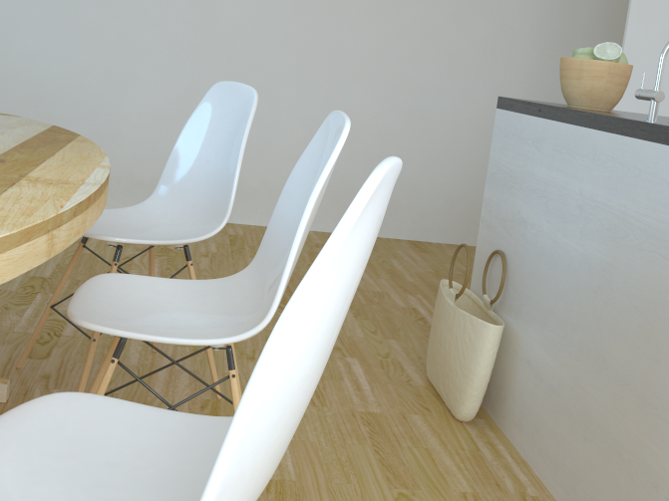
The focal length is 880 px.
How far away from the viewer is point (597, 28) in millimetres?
5150

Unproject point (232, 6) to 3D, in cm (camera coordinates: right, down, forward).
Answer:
(-57, -136, 481)

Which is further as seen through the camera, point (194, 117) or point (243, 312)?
point (194, 117)

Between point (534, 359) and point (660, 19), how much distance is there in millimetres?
2076

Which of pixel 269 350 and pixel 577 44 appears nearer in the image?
pixel 269 350

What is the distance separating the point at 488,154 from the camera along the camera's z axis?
5231 millimetres

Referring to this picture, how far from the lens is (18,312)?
122 inches

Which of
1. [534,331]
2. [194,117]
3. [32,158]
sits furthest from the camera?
[194,117]

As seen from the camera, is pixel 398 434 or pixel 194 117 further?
pixel 194 117

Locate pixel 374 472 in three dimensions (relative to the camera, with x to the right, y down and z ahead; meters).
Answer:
(0.10, 0.55, 2.27)

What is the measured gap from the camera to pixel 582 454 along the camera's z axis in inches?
83.8

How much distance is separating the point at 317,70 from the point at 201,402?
284 centimetres

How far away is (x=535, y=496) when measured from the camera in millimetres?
2258

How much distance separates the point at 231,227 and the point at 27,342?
2.23 metres

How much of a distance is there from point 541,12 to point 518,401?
3209 mm

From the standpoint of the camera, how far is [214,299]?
192 centimetres

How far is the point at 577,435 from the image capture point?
2159 millimetres

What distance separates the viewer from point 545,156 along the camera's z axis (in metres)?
2.45

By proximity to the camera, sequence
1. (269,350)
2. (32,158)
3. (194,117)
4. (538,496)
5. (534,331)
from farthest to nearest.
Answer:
(194,117)
(534,331)
(538,496)
(32,158)
(269,350)

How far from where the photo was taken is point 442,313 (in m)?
2.79

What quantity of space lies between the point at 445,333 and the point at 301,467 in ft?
2.34

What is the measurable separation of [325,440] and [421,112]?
305 centimetres

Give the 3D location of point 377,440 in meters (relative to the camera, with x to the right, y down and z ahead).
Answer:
(0.12, 0.51, 2.45)
